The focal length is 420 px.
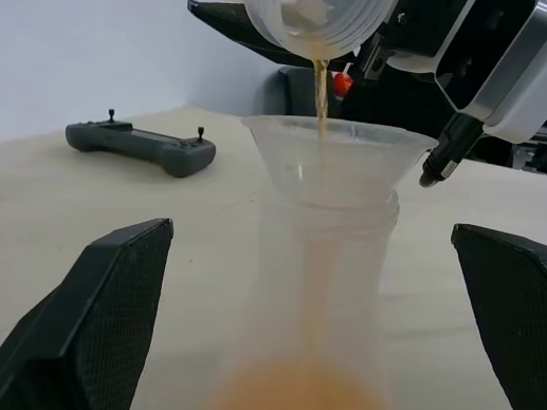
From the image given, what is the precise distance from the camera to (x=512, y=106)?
14.0cm

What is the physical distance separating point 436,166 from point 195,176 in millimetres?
382

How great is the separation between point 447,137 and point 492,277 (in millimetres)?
120

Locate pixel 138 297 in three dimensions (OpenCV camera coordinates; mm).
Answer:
(-25, 17, 78)

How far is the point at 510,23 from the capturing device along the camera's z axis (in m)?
0.137

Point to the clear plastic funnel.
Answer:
(332, 155)

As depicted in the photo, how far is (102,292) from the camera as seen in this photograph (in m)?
0.065

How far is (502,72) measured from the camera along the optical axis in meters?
0.142

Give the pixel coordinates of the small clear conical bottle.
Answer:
(312, 324)

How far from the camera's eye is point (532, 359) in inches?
2.71

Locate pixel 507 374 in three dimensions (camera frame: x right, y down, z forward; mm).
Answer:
(44, 32, 76)

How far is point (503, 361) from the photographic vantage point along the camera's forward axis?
7.8cm

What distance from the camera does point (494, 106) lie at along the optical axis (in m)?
0.146

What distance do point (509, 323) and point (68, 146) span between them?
2.167 ft

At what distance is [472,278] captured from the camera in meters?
0.092

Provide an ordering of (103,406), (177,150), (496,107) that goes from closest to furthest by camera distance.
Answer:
(103,406)
(496,107)
(177,150)

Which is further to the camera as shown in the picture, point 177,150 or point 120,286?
point 177,150

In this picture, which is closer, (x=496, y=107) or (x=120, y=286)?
(x=120, y=286)

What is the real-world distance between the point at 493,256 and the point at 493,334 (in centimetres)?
1.6
